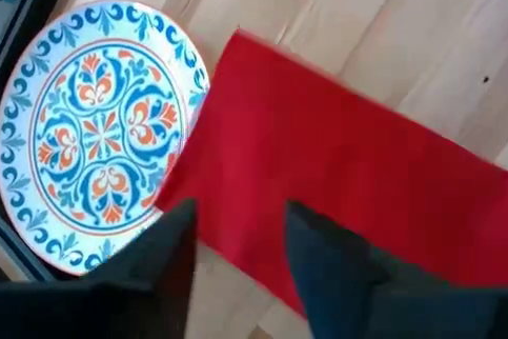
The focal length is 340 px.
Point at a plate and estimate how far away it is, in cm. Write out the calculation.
Position in the image: (106, 90)
Edge pixels: (42, 258), (138, 3)
Apparent size = sqrt((138 - 42)^2 + (258 - 3)^2) = 272 px
Physical size ≈ 21.2 cm
Distance = focal length * physical size / apparent size = 340 * 21.2 / 272 = 26.5 cm
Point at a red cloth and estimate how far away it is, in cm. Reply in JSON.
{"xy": [293, 139], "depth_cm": 19.4}
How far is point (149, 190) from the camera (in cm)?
24.6
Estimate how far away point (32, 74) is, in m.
0.295
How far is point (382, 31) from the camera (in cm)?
19.9
